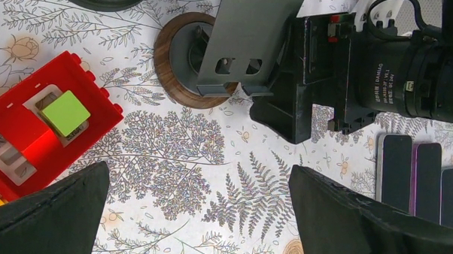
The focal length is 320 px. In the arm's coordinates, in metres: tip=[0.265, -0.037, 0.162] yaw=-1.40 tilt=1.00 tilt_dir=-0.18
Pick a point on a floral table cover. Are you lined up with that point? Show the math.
Floral table cover: at (198, 245)
Going straight down, the gripper lands at: (118, 159)
Offset right in the image ≈ 0.081 m
Offset up in the image ≈ -0.086 m
Image right, in the arm's axes = (cos(yaw), sin(yaw)) = (cos(-1.40), sin(-1.40)) = (0.170, -0.985)
Image up, in the arm's axes = (-sin(yaw), cos(yaw)) = (0.985, 0.170)
Move = offset right × image right + offset up × image up = 0.081 × (0.170, -0.985) + (-0.086) × (0.985, 0.170) = (-0.071, -0.094) m
Goal = tip + move = (0.265, -0.037) + (-0.071, -0.094) = (0.194, -0.131) m
Distance to move = √((-0.071)² + (-0.094)²) = 0.118 m
Lined up (within 0.02 m)? 0.118 ≥ 0.02, so no
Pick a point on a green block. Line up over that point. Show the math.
Green block: at (65, 113)
Going straight down, the gripper lands at: (118, 159)
Offset right in the image ≈ -0.047 m
Offset up in the image ≈ 0.035 m
Image right, in the arm's axes = (cos(yaw), sin(yaw)) = (cos(-1.40), sin(-1.40)) = (0.170, -0.985)
Image up, in the arm's axes = (-sin(yaw), cos(yaw)) = (0.985, 0.170)
Move = offset right × image right + offset up × image up = -0.047 × (0.170, -0.985) + 0.035 × (0.985, 0.170) = (0.026, 0.052) m
Goal = tip + move = (0.265, -0.037) + (0.026, 0.052) = (0.291, 0.015) m
Distance to move = √(0.026² + 0.052²) = 0.058 m
Lined up to begin with (within 0.02 m)? 0.058 ≥ 0.02, so no
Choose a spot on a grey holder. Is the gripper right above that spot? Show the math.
Grey holder: at (235, 46)
Going straight down, the gripper lands at: (118, 159)
Offset right in the image ≈ 0.066 m
Offset up in the image ≈ 0.087 m
Image right, in the arm's axes = (cos(yaw), sin(yaw)) = (cos(-1.40), sin(-1.40)) = (0.170, -0.985)
Image up, in the arm's axes = (-sin(yaw), cos(yaw)) = (0.985, 0.170)
Move = offset right × image right + offset up × image up = 0.066 × (0.170, -0.985) + 0.087 × (0.985, 0.170) = (0.097, -0.050) m
Goal = tip + move = (0.265, -0.037) + (0.097, -0.050) = (0.362, -0.087) m
Distance to move = √(0.097² + (-0.050)²) = 0.109 m
Lined up (within 0.02 m)? 0.109 ≥ 0.02, so no
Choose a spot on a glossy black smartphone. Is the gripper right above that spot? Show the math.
Glossy black smartphone: at (390, 189)
Going straight down, the gripper lands at: (118, 159)
Offset right in the image ≈ 0.384 m
Offset up in the image ≈ -0.050 m
Image right, in the arm's axes = (cos(yaw), sin(yaw)) = (cos(-1.40), sin(-1.40)) = (0.170, -0.985)
Image up, in the arm's axes = (-sin(yaw), cos(yaw)) = (0.985, 0.170)
Move = offset right × image right + offset up × image up = 0.384 × (0.170, -0.985) + (-0.050) × (0.985, 0.170) = (0.016, -0.387) m
Goal = tip + move = (0.265, -0.037) + (0.016, -0.387) = (0.281, -0.424) m
Distance to move = √(0.016² + (-0.387)²) = 0.387 m
Lined up (within 0.02 m)? 0.387 ≥ 0.02, so no
